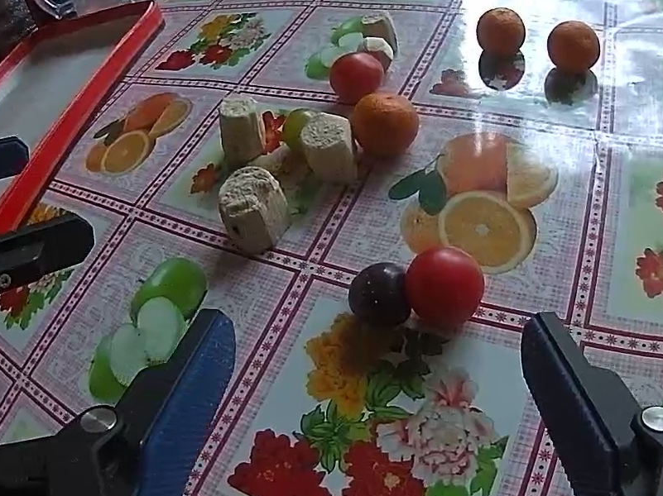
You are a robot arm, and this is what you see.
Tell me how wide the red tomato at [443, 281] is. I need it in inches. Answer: About 1.2 inches across.
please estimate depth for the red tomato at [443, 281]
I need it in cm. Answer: I'd estimate 19.4 centimeters.
